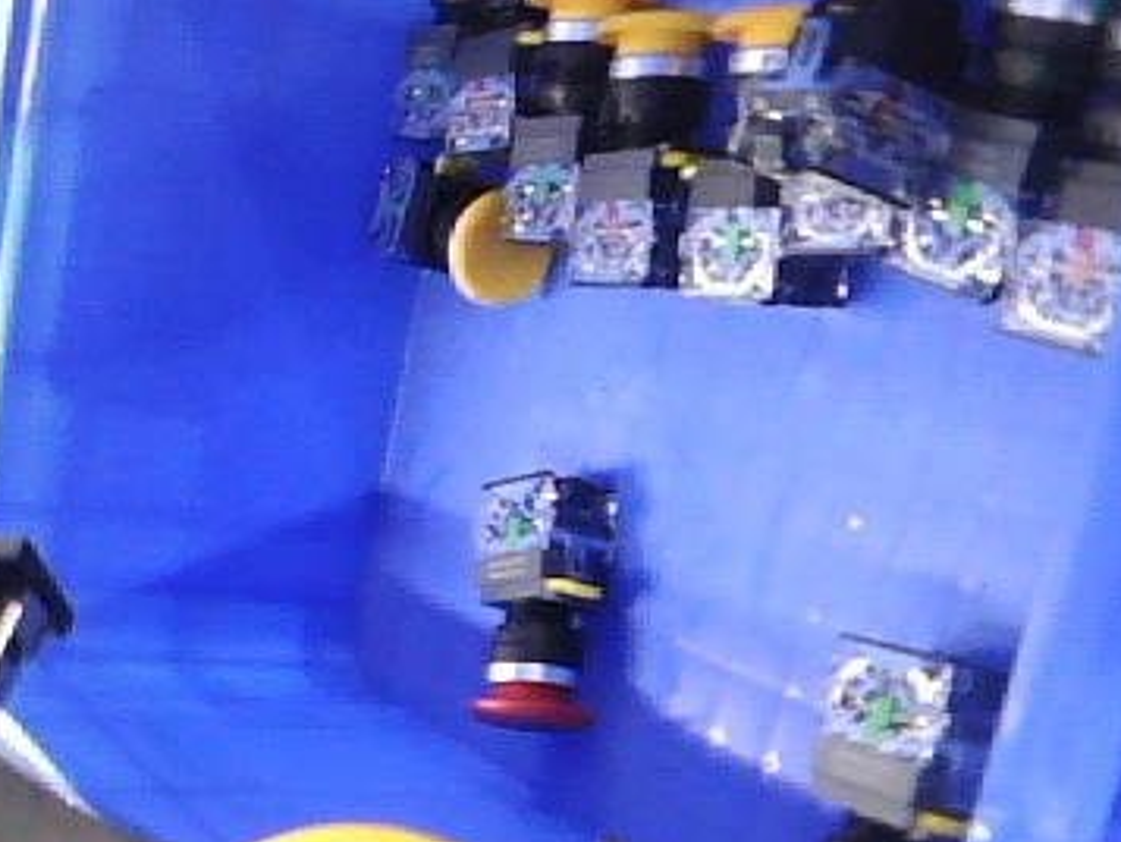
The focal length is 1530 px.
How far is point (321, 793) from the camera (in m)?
0.495
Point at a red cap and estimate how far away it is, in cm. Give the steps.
Pixel: (529, 708)
Opposite edges: (472, 706), (585, 706)
Span in pixels = 585 - 472 = 113 px
Real span ≈ 3.4 cm
Distance from the camera = focal length × real span / span in pixels = 1530 × 3.4 / 113 = 46.0 cm
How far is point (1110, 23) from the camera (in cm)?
32.0
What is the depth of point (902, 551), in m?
0.376
